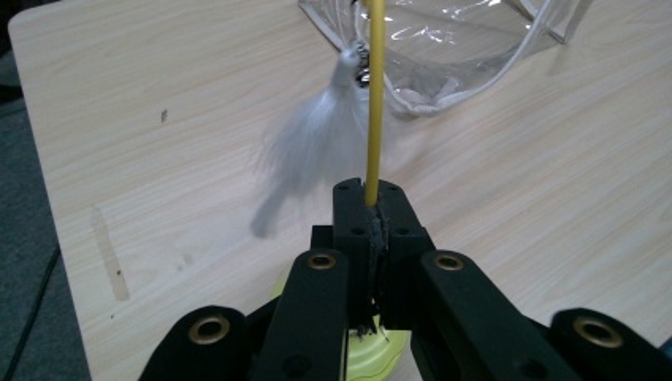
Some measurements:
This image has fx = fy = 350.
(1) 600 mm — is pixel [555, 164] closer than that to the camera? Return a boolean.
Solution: true
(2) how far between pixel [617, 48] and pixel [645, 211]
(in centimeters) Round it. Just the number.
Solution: 22
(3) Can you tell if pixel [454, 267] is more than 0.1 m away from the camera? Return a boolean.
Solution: false
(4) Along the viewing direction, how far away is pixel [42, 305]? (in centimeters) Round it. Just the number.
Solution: 83
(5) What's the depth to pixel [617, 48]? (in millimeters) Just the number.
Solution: 410
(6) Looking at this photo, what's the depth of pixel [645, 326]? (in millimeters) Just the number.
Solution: 267
